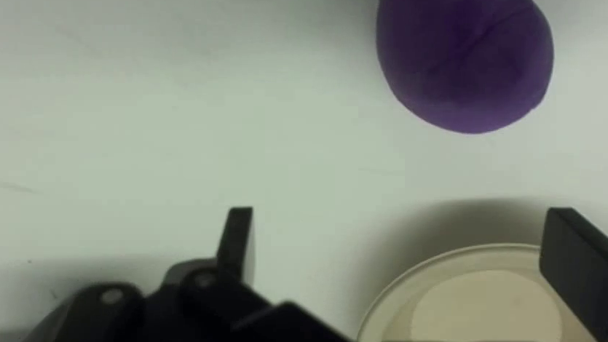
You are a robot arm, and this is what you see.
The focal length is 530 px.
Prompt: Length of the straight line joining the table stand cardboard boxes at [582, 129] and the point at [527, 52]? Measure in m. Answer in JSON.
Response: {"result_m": null}

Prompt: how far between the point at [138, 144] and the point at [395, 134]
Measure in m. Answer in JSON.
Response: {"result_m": 0.149}

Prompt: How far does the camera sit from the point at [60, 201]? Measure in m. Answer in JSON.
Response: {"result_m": 0.332}

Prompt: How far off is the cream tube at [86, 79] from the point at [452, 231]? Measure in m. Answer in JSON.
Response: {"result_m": null}

